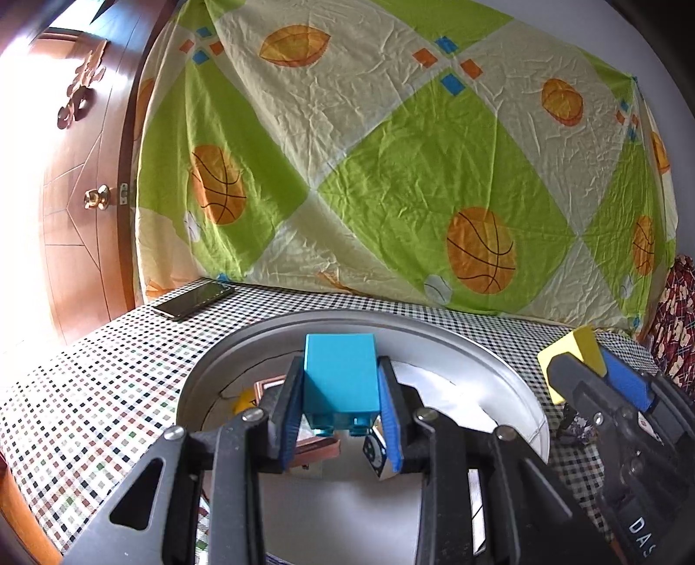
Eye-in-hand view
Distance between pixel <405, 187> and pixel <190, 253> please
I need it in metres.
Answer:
The distance separating pixel <405, 187> and pixel <190, 253> is roughly 0.460 m.
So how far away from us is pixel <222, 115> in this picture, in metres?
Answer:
The distance from the camera to pixel <222, 115> is 0.391 m.
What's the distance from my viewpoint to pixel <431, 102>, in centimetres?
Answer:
Pixel <431, 102> sits 34.5 cm from the camera.
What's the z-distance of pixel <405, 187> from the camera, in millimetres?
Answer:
Pixel <405, 187> appears at a camera distance of 407 mm.
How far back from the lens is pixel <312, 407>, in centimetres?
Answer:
In camera coordinates, pixel <312, 407> has a depth of 9.9 cm.
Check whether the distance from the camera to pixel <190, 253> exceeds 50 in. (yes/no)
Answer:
No
